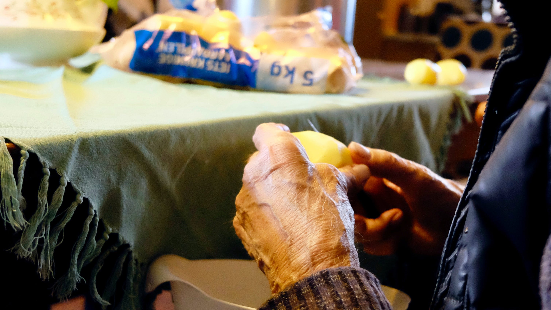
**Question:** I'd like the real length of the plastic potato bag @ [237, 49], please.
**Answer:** about 37.8 cm

